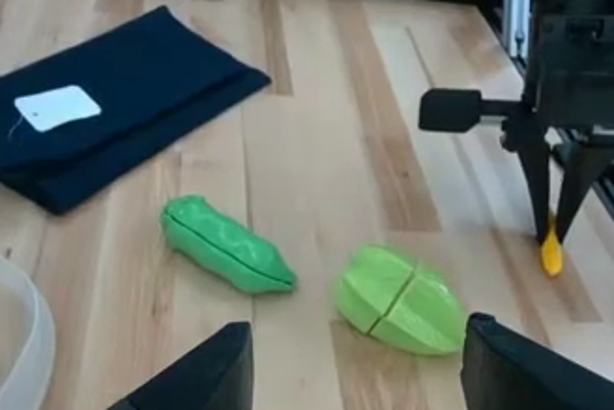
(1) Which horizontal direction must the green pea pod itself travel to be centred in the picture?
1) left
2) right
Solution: 2
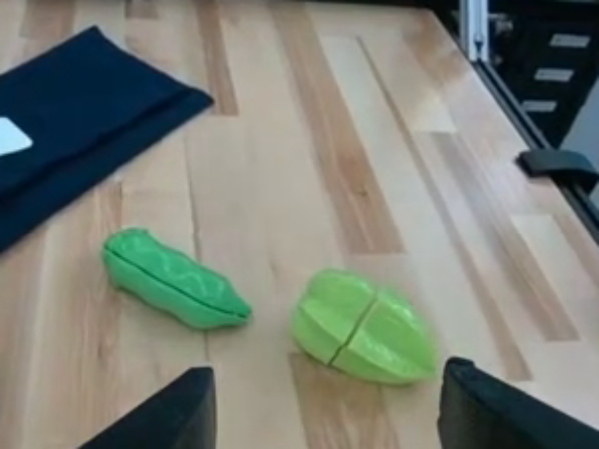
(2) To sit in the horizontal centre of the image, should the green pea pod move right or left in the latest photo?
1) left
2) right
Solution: 2
